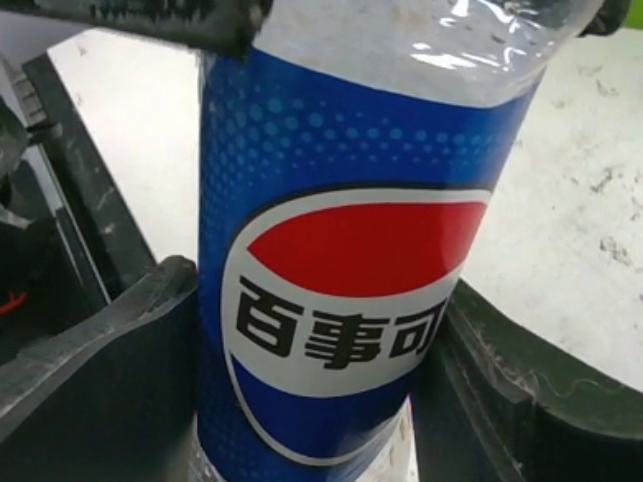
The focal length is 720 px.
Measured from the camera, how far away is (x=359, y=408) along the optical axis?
0.114 metres

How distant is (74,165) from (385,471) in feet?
1.526

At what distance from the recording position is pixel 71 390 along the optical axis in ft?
0.266

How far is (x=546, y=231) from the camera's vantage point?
422 millimetres

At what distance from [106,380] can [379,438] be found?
0.055 meters

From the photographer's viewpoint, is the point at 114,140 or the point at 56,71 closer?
the point at 114,140

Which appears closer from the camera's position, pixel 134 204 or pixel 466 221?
pixel 466 221

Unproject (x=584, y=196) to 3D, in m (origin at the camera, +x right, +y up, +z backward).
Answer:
(0.159, 0.027, -0.431)

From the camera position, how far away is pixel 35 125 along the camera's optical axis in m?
0.570

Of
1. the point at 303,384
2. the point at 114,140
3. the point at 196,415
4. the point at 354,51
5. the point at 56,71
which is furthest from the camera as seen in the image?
the point at 56,71

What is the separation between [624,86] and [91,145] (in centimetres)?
39.3

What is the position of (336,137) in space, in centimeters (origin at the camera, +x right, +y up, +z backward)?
(0.2, 1.2, -8.4)

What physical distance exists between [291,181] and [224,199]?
1.3cm

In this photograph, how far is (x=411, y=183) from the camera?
0.088 m

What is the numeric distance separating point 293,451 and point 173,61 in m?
0.526

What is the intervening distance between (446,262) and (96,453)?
0.051 m

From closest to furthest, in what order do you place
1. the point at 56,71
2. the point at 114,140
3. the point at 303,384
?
the point at 303,384 → the point at 114,140 → the point at 56,71

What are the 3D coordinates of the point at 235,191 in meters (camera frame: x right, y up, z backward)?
(-0.011, 0.007, -0.095)

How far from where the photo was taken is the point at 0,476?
5.4 centimetres

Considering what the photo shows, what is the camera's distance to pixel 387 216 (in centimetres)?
9.1

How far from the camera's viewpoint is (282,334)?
104mm

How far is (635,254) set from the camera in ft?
1.314
